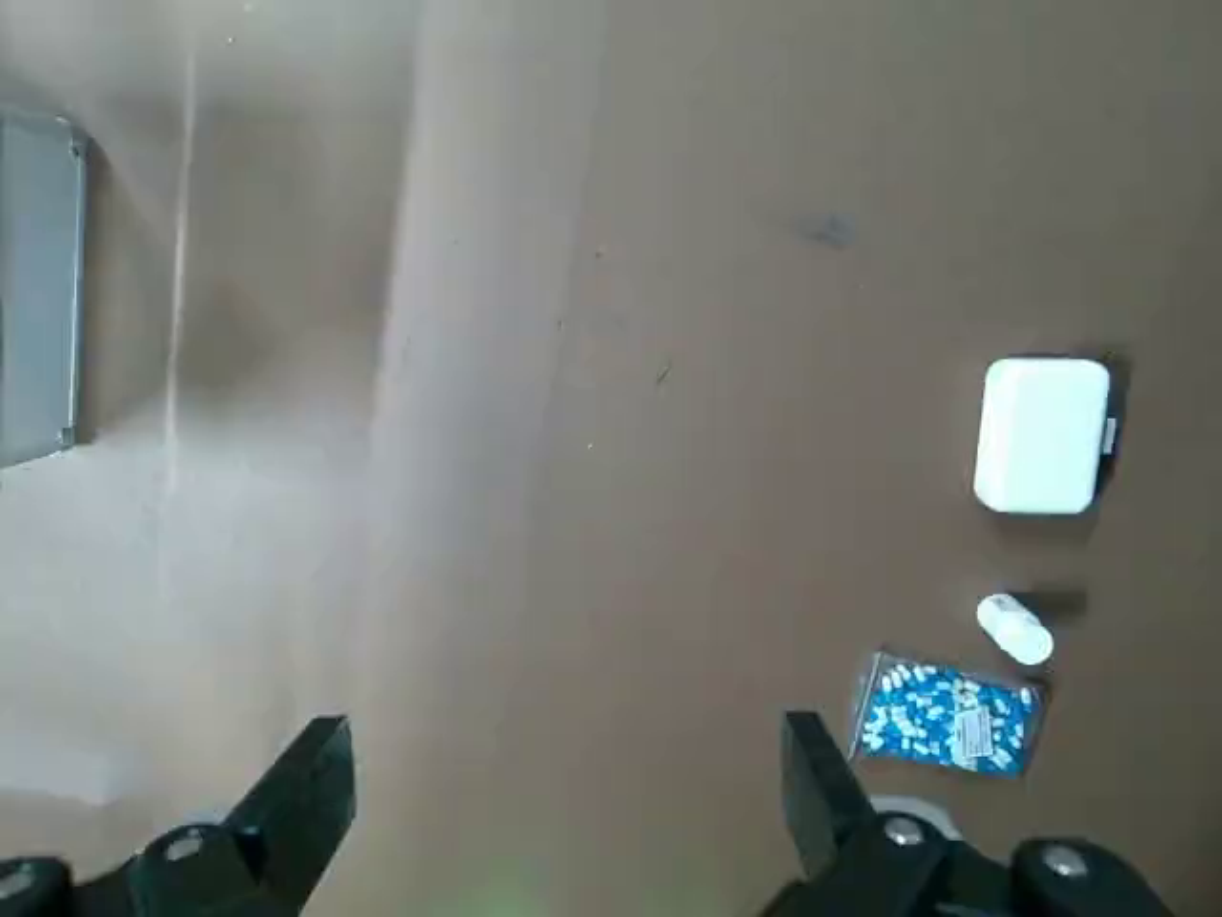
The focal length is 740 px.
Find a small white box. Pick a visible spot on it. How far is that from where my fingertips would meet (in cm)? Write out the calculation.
Where the fingertips would meet: at (573, 720), depth ≈ 15.6 cm
Small white box: at (1045, 402), depth ≈ 50.4 cm
Forward = object depth - fingertip depth = 50.4 - 15.6 = 34.8 cm
Right of the fingertips ≈ 30.5 cm
Down from the fingertips ≈ -9.6 cm
Straight-line distance = √(forward² + right² + down²) = √(34.8² + 30.5² + (-9.6)²) = 47.3 cm
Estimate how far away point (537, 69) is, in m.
0.509
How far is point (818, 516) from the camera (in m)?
0.565
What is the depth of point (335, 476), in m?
0.584
